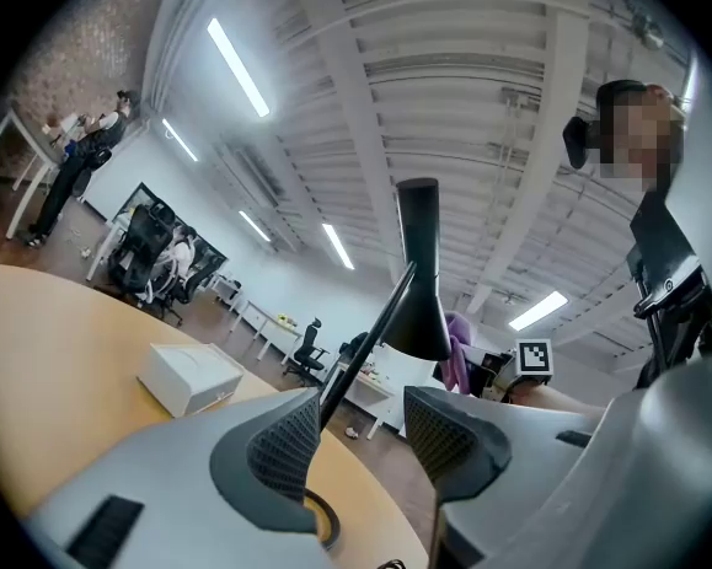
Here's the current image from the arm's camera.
Q: What is the distance between the camera and the spot at pixel (289, 361)? Answer in a sentence.
A: Judging by eye, the spot at pixel (289, 361) is 11.6 feet from the camera.
Q: distance camera the spot at pixel (374, 239)
Answer in a sentence.
A: The depth of the spot at pixel (374, 239) is 11.2 feet.
Q: Compare the spot at pixel (509, 182) with the spot at pixel (262, 153): which one is closer to the camera? Answer in a sentence.
A: Of the two, the spot at pixel (509, 182) and the spot at pixel (262, 153), the one nearest the camera is the spot at pixel (509, 182).
Q: Do you think the spot at pixel (287, 144) or the spot at pixel (347, 403) is closer to the camera? Answer in a sentence.
A: Between the spot at pixel (287, 144) and the spot at pixel (347, 403), the one closer to the camera is the spot at pixel (287, 144).
Q: Camera distance of the spot at pixel (359, 452)? Answer in a sentence.
A: The z-distance from the camera to the spot at pixel (359, 452) is 5.4 feet.
